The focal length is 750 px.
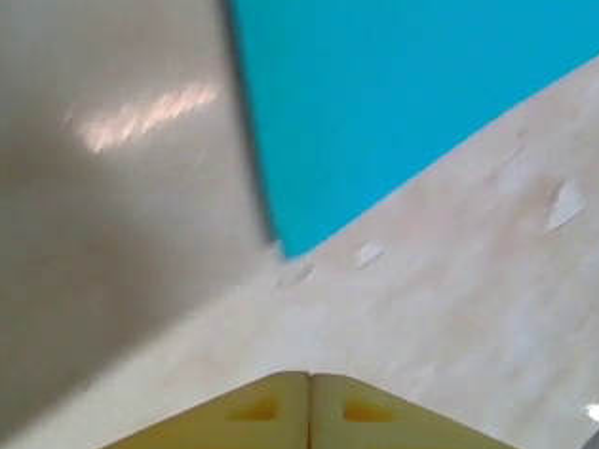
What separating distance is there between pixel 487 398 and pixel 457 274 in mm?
46

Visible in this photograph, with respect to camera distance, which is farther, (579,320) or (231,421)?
(579,320)

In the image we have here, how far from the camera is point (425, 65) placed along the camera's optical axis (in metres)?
0.12

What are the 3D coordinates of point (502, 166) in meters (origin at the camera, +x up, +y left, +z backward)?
(0.012, -0.040, -0.147)

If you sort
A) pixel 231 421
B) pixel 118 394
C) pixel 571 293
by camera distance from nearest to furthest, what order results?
pixel 231 421 → pixel 118 394 → pixel 571 293

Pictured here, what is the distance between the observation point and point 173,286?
0.10 meters

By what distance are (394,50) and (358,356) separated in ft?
0.19

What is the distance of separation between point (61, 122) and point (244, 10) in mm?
27

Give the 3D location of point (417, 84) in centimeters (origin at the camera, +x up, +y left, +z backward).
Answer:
(2.3, -1.9, -12.0)

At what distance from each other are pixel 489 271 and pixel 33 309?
99 mm

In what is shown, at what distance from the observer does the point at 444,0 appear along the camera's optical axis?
0.12 metres

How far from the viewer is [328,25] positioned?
0.338ft

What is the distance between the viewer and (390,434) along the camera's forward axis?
78mm

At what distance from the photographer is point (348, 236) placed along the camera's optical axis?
12.5 centimetres

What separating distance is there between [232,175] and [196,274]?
0.049 ft

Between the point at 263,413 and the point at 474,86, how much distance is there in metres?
0.07

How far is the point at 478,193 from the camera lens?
0.475ft

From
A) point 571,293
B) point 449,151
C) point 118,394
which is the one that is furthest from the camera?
point 571,293

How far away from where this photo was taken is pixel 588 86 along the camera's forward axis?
15.7cm

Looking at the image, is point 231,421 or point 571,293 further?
point 571,293

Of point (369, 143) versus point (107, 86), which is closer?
point (107, 86)

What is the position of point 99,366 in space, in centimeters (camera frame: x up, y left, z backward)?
(-1.9, 2.6, -10.2)

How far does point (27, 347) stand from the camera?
9.3 centimetres
